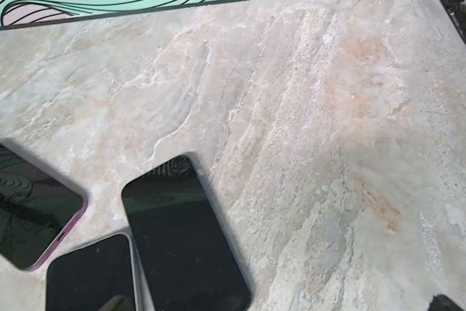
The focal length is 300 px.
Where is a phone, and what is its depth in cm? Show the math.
Pixel: (199, 287)
Endpoints: (143, 271), (224, 234)
Size in pixels = √((224 − 143)² + (271 − 234)²) = 89 px
Actual size ≈ 7.1 cm
Distance = focal length × actual size ÷ size in pixels = 300 × 7.1 ÷ 89 = 23.9 cm
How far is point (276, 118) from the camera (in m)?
0.320
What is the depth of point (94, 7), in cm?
45.7
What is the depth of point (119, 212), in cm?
27.9
